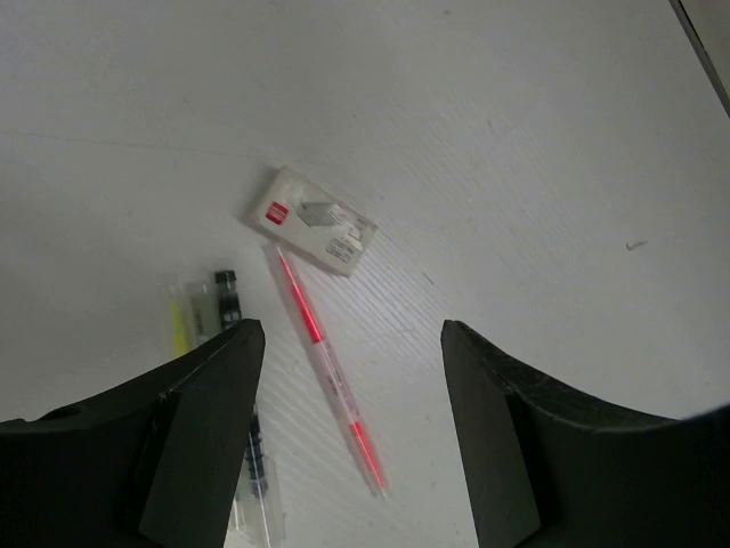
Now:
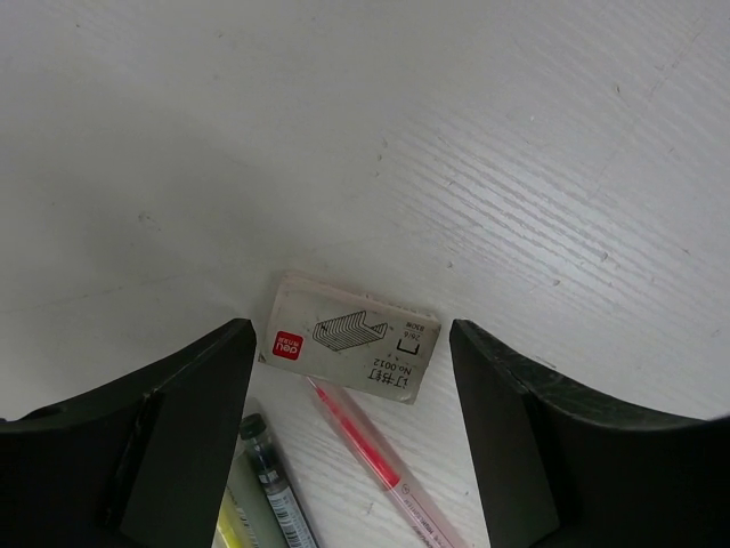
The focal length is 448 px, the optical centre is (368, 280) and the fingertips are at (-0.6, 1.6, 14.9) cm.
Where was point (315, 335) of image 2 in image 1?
[297, 210]
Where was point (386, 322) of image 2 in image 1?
[345, 214]
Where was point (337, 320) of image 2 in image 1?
[314, 204]
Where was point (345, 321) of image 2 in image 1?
[319, 206]
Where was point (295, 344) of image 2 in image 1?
[282, 213]
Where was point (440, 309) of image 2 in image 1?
[375, 219]
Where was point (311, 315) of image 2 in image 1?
[298, 196]
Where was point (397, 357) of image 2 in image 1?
[347, 240]
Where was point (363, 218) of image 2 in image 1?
[337, 149]
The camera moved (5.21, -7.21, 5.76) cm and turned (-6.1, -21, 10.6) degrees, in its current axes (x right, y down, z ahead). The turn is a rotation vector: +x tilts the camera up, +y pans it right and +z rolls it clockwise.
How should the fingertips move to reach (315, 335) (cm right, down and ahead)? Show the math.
Same point in image 1: (297, 210)
Lens distortion: small
Without the rotation = (297, 210) rotated by (6.1, 21, -10.6) degrees = (446, 159)
Parallax in y = 159 - 335 = -176 px
Pixels from centre = 159 - 280 = -121 px
Depth = (focal length * move down - pixels from centre * move ahead) / parallax = (448 * (-7.21) - (-121) * 5.76) / (-176) = (-3230.08 - (-696.96)) / (-176) = -2533.12 / (-176) = 14.4 cm
Right of the camera = (x - centre x) * depth / focal length = (315 - 368) * 14.4 / 448 = -1.7 cm
Down from the camera = (y - centre y) * depth / focal length = (335 - 280) * 14.4 / 448 = 1.8 cm
From the fingertips = (right, down, depth) - fingertips = (-1.7, 1.8, 14.4) - (-0.6, 1.6, 14.9) = (-1.1, 0.2, -0.5) cm
If I closed now, would that point be between the fingertips? yes
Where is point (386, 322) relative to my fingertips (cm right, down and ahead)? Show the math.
Same point in image 1: (345, 214)
Lens distortion: small
Without the rotation = (345, 214) rotated by (6.1, 21, -10.6) degrees = (497, 150)
Parallax in y = 150 - 322 = -172 px
Pixels from centre = 150 - 280 = -130 px
Depth = (focal length * move down - pixels from centre * move ahead) / parallax = (448 * (-7.21) - (-130) * 5.76) / (-172) = (-3230.08 - (-748.8)) / (-172) = -2481.28 / (-172) = 14.4 cm
Right of the camera = (x - centre x) * depth / focal length = (386 - 368) * 14.4 / 448 = 0.6 cm
Down from the camera = (y - centre y) * depth / focal length = (322 - 280) * 14.4 / 448 = 1.4 cm
From the fingertips = (right, down, depth) - fingertips = (0.6, 1.4, 14.4) - (-0.6, 1.6, 14.9) = (1.2, -0.2, -0.5) cm
If I closed now, would that point be between the fingertips? yes
